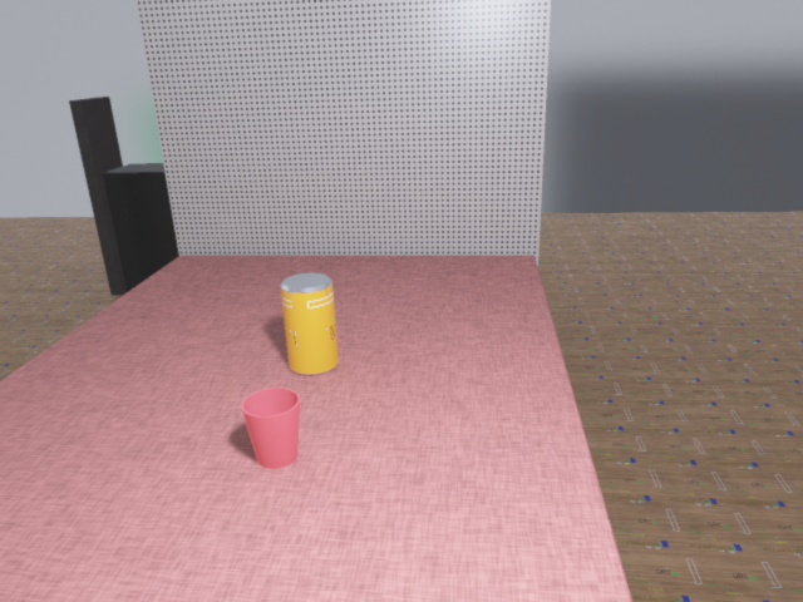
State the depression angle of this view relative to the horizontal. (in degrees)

about 22°

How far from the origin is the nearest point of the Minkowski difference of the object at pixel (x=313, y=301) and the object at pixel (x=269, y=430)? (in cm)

about 14.3 centimeters

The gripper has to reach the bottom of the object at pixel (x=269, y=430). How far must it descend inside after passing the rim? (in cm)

about 5.7 centimeters

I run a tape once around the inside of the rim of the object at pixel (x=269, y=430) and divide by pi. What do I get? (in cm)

about 5.4 centimeters

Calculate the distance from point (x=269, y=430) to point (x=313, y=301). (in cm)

about 21.0 centimeters

